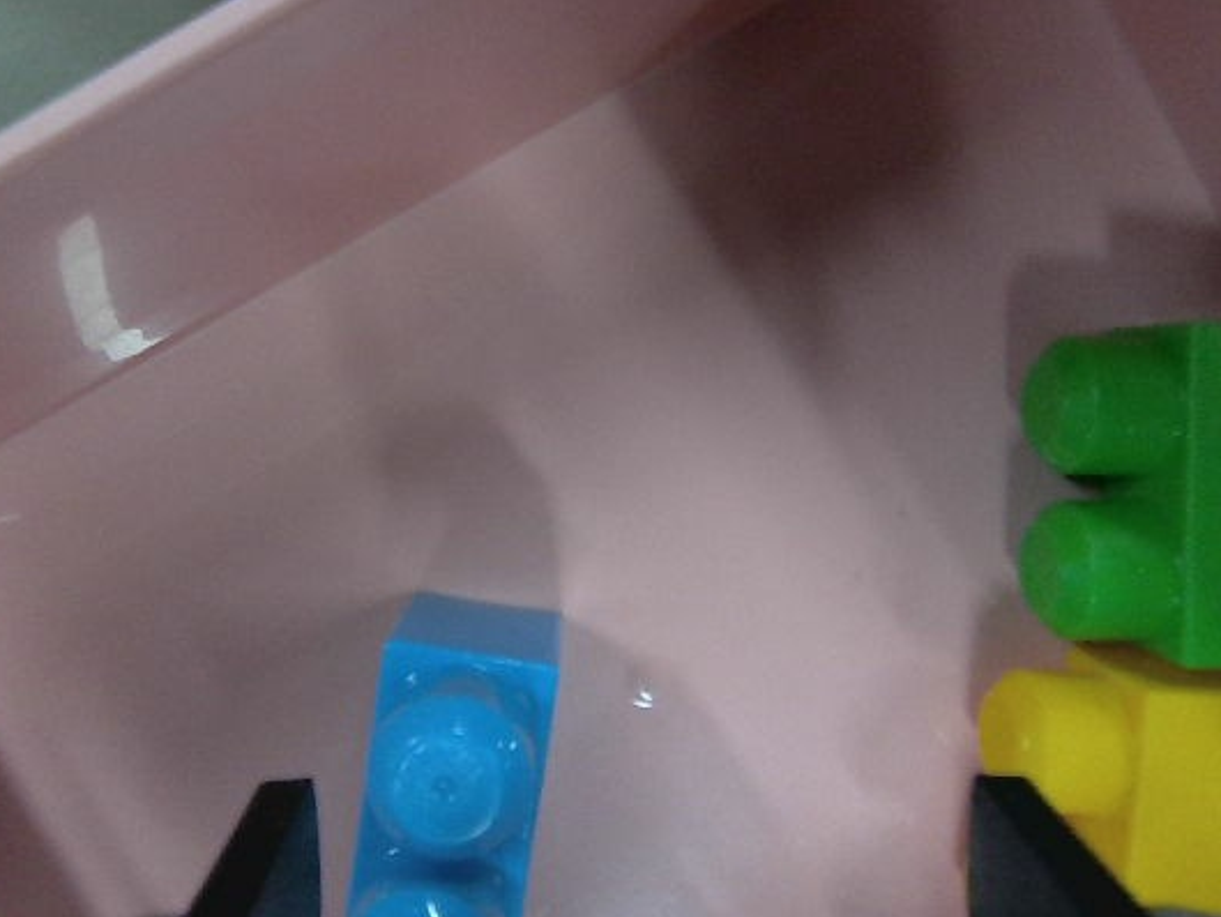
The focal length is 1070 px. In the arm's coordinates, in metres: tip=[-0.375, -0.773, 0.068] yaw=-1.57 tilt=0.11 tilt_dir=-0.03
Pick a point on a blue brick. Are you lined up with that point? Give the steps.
Blue brick: at (471, 671)
Going straight down, the gripper lands at: (625, 672)
Error right in the image ≈ -0.030 m
Error up in the image ≈ 0.010 m
Image right, in the arm's axes = (cos(yaw), sin(yaw)) = (cos(-1.57), sin(-1.57)) = (0.001, -1.000)
Image up, in the arm's axes = (-sin(yaw), cos(yaw)) = (1.000, 0.001)
Move = error right × image right + error up × image up = -0.030 × (0.001, -1.000) + 0.010 × (1.000, 0.001) = (0.010, 0.030) m
Target = tip + move = (-0.375, -0.773) + (0.010, 0.030) = (-0.365, -0.743) m
Distance to move = √(0.010² + 0.030²) = 0.032 m
Lined up (within 0.02 m)? 0.032 ≥ 0.02, so no
